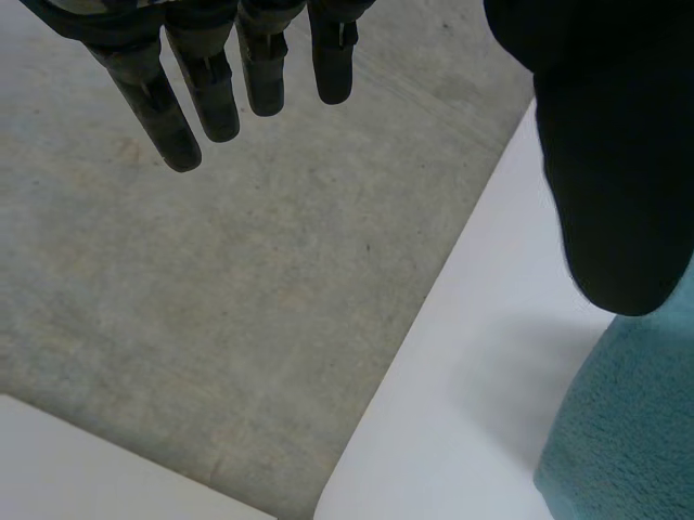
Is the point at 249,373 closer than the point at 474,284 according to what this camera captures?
No

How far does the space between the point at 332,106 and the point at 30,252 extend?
403 millimetres

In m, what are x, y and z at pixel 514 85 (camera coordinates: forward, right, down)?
(0.577, 0.227, -0.244)

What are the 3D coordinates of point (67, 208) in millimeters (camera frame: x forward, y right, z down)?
(501, -332, -65)

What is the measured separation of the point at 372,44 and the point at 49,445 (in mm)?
598

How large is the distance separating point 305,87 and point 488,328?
1.214 ft

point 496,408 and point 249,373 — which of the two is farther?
point 249,373

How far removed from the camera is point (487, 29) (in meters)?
0.571

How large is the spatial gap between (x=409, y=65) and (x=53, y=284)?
519 millimetres

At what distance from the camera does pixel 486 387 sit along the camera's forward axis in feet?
1.087

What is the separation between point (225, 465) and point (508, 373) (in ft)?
1.294

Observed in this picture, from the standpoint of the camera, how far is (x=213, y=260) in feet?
1.727

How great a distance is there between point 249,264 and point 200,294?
0.232ft

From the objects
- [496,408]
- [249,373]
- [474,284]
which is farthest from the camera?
[249,373]

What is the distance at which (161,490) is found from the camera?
0.468 m

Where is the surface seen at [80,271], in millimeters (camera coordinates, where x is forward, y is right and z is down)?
(505, -319, 9)

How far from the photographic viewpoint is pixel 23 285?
49.7cm

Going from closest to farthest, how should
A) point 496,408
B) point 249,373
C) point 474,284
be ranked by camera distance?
point 496,408
point 474,284
point 249,373

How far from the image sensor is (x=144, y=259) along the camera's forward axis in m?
0.515

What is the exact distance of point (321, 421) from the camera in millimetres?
552

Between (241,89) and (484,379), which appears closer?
(484,379)

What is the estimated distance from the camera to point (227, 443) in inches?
21.12

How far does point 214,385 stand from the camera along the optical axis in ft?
1.743
